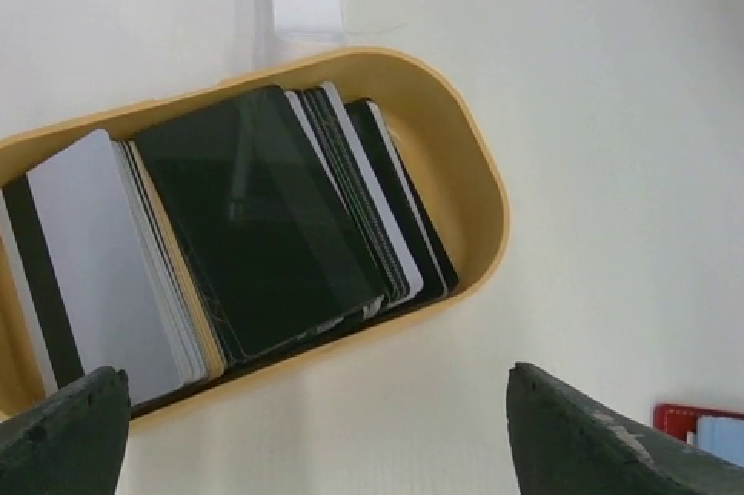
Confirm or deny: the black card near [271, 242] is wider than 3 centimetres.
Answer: Yes.
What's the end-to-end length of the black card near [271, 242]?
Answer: 8.6 centimetres.
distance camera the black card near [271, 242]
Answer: 22.2 centimetres.
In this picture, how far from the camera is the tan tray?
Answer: 25.4 centimetres.
